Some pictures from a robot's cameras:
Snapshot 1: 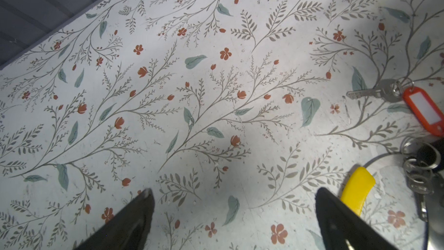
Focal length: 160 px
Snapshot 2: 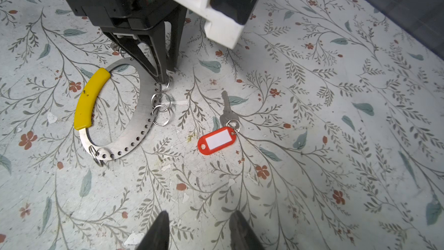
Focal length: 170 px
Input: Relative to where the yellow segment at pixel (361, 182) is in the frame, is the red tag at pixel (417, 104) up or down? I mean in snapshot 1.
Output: Up
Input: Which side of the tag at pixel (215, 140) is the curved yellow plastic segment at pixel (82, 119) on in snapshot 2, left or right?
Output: Left
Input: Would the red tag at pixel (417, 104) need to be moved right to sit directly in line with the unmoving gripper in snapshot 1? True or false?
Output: False
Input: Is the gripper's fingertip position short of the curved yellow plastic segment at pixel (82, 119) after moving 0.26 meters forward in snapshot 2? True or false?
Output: False
